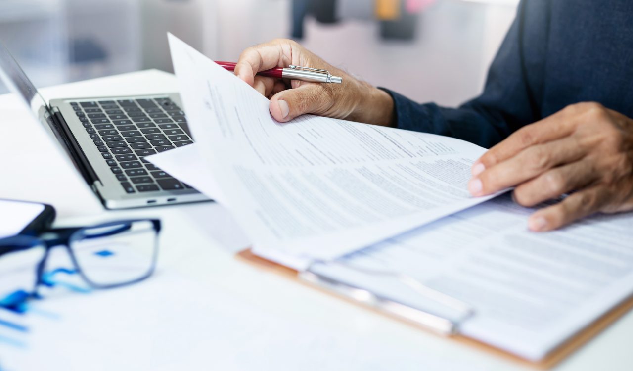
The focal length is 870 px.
Operator: For my lab report, what is the width of the eyeglass lens at (115, 252)? Give it in mm. Tell me briefly.
Robot: I'd estimate 57mm.
Operator: For my lab report, what is the width of the pen at (293, 74)? Give it in mm. Tell me briefly.
Robot: I'd estimate 12mm.
Operator: the metal clipboard clip at (392, 304) vs the pen at (293, 74), which is further away
Tell me briefly.
Robot: The pen.
Operator: When you look at this photo, can you tell me which of the two, the laptop keyboard or the white paper document at (314, 169), is positioned farther away from the camera that took it? Tell me briefly.
Robot: Probably the laptop keyboard.
